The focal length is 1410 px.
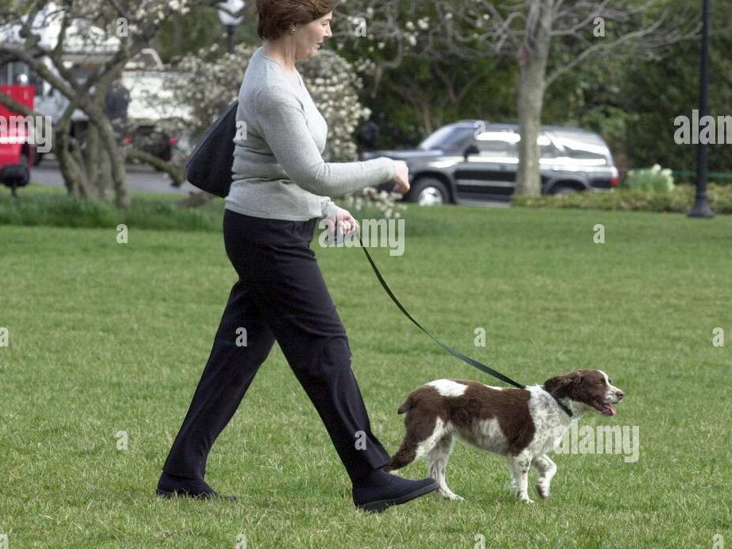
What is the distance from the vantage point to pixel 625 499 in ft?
19.7

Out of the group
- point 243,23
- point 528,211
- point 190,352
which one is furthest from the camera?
point 243,23

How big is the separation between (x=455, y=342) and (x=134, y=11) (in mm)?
10747

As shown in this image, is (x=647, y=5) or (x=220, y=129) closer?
(x=220, y=129)

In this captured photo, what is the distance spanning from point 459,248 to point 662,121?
1734 centimetres

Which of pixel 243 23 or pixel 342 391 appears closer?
pixel 342 391

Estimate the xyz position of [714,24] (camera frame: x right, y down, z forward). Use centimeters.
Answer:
(824, -593, 3345)

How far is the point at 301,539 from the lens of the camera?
5091 mm

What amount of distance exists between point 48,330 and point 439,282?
540cm

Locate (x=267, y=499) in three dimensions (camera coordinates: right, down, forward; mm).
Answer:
(-408, 931, 5844)

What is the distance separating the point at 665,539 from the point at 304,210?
183 cm

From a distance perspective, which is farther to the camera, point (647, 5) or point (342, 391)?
point (647, 5)

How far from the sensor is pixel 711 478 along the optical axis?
6558 millimetres

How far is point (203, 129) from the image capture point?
21597 millimetres

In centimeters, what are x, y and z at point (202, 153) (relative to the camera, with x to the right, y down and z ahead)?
(-64, -47, 554)

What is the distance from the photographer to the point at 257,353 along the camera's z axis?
5.76m

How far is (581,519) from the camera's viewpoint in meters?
5.58

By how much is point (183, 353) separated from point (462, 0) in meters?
20.9

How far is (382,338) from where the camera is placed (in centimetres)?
1112

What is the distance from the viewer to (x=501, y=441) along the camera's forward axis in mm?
5968

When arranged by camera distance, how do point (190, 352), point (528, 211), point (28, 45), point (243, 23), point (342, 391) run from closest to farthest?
1. point (342, 391)
2. point (190, 352)
3. point (28, 45)
4. point (528, 211)
5. point (243, 23)

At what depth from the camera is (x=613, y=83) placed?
38792mm

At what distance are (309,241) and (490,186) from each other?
26.0 m
